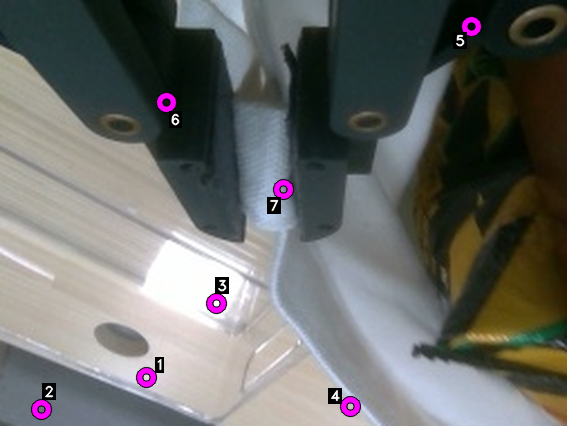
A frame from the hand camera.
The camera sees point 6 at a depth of 7.5 centimeters.
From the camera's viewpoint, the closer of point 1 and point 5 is point 5.
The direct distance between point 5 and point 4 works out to 43.4 centimeters.
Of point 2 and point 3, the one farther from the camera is point 2.
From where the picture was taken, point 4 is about 44.3 centimeters away.
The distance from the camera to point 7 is 10.3 centimeters.
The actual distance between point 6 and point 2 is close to 237.2 centimeters.
